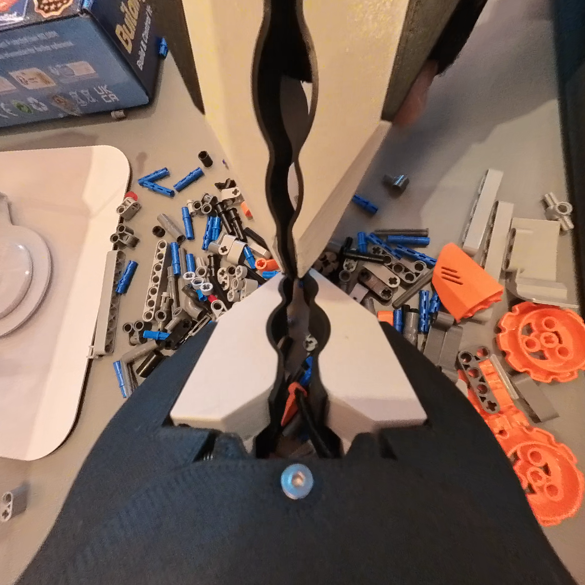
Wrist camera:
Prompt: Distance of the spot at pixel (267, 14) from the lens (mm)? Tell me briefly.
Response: Approximately 69 millimeters.

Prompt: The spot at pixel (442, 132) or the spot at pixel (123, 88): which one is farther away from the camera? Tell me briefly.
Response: My answer is the spot at pixel (123, 88).

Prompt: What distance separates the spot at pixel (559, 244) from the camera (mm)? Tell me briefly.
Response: Estimated at 142 millimeters.

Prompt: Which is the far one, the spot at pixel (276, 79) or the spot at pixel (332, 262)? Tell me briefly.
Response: I'd go with the spot at pixel (332, 262).

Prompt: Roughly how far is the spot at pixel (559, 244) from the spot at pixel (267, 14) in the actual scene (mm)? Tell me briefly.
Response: roughly 177 millimeters

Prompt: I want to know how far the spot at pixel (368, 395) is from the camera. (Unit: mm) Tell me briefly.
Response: The spot at pixel (368, 395) sits about 68 millimeters away.

